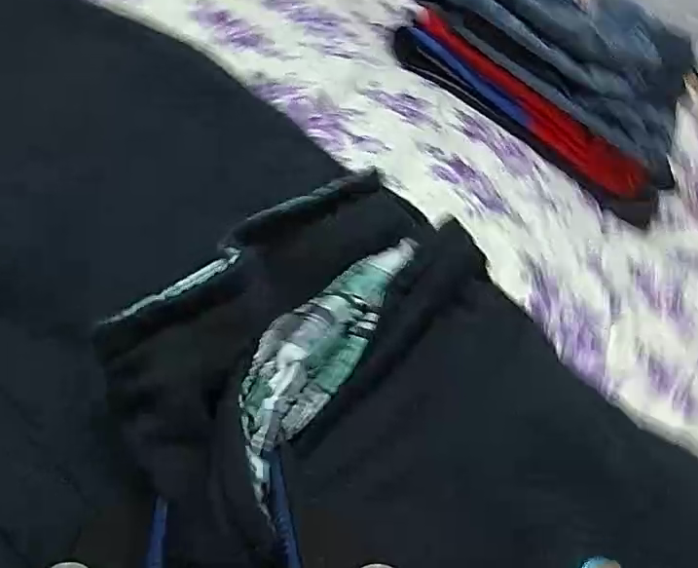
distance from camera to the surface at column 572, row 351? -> 0.24 meters, roughly.
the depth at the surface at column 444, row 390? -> 0.14 meters or so.
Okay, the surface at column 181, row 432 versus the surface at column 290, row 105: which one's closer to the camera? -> The nearer one is the surface at column 181, row 432.
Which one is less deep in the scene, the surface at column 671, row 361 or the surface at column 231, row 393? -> The surface at column 231, row 393 is closer.
